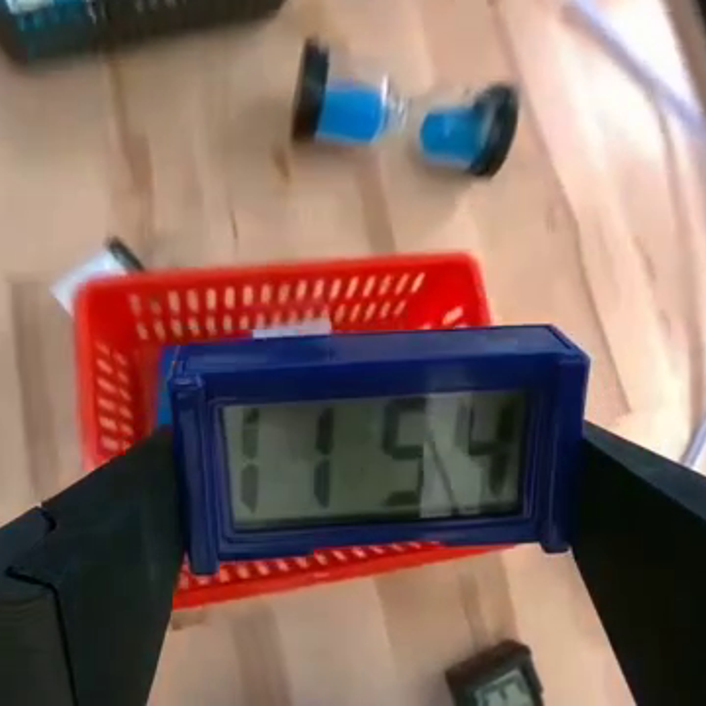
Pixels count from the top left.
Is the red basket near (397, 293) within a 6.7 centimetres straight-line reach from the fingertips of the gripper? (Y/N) N
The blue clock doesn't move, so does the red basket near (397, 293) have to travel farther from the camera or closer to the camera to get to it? closer
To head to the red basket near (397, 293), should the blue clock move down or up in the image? up
